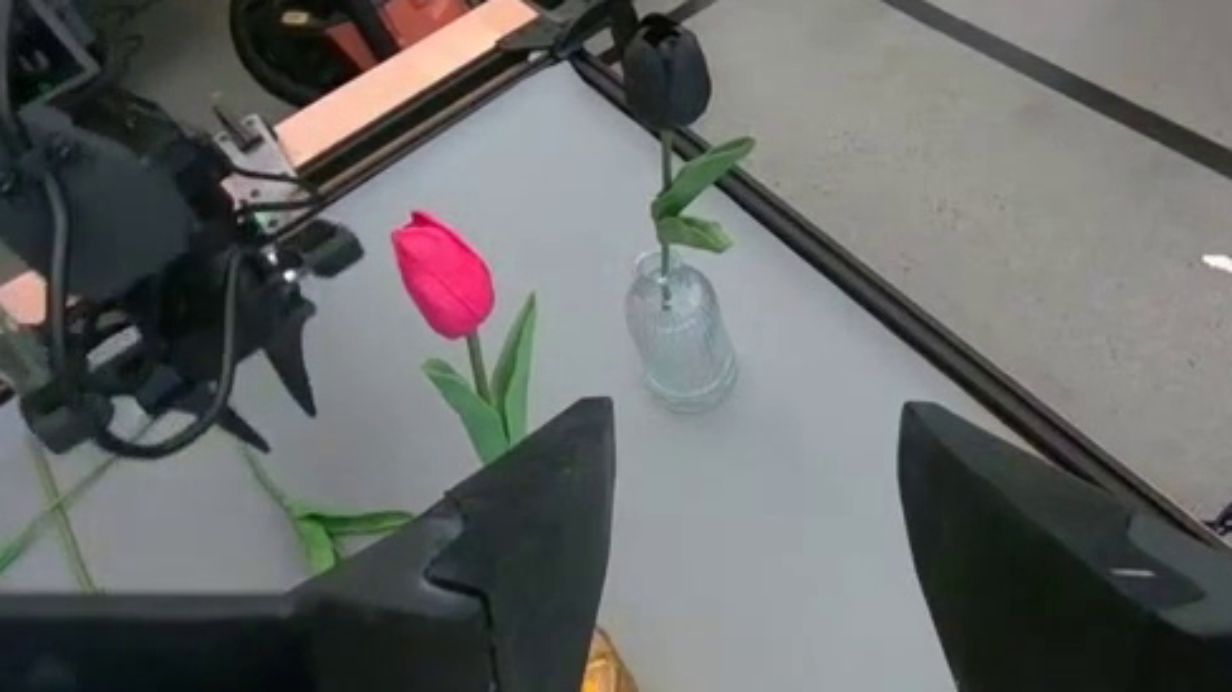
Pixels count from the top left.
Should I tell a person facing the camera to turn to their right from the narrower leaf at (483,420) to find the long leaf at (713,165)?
no
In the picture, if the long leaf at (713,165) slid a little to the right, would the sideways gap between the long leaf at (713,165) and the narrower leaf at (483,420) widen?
yes
